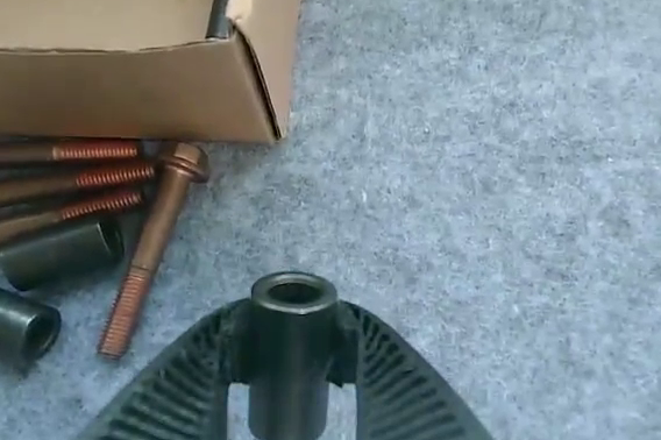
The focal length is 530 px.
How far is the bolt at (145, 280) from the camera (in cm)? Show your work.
Real size ≈ 7.2 cm
Edge pixels: (122, 355), (190, 144)
Size in the image = √((190 - 122)² + (355 - 144)²) = 222 px
Distance = focal length · real size / size in the image = 530 · 7.2 / 222 = 17.2 cm
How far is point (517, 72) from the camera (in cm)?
19.6
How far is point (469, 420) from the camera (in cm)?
8.8
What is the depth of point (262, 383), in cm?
11.4
